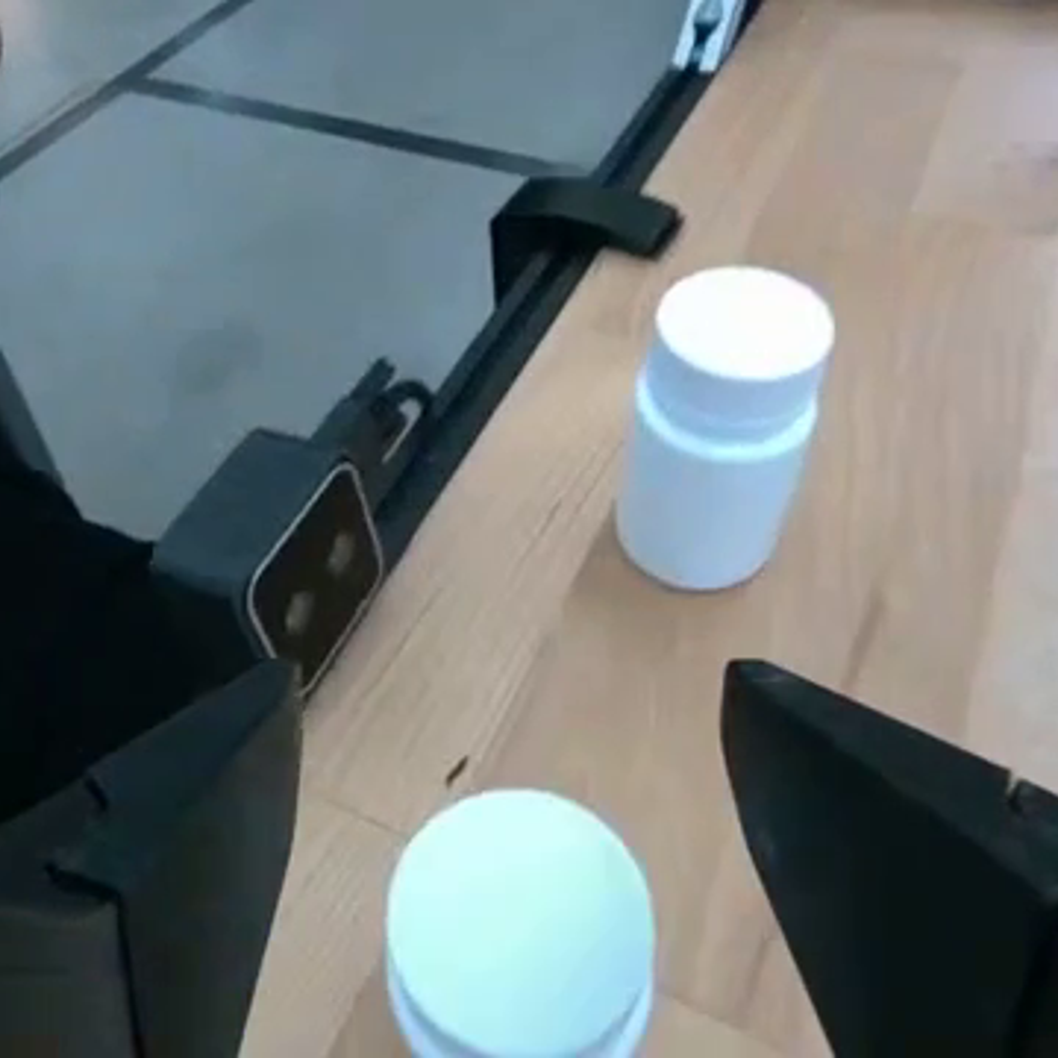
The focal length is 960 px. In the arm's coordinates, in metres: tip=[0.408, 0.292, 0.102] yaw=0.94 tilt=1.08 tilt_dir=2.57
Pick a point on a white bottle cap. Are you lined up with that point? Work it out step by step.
White bottle cap: pixel (518, 900)
Where the gripper would land if lowered vertically: (512, 808)
Offset right in the picture ≈ 0.000 m
Offset up in the picture ≈ -0.012 m
Picture right, in the arm's axes = (cos(yaw), sin(yaw)) = (cos(0.94), sin(0.94)) = (0.590, 0.808)
Picture up, in the arm's axes = (-sin(yaw), cos(yaw)) = (-0.808, 0.590)
Move = offset right × picture right + offset up × picture up = 0.000 × (0.590, 0.808) + (-0.012) × (-0.808, 0.590) = (0.010, -0.007) m
Target = tip + move = (0.408, 0.292) + (0.010, -0.007) = (0.418, 0.285) m
Distance to move = √(0.010² + (-0.007)²) = 0.012 m
Lined up (within 0.02 m)? 0.012 < 0.02, so yes
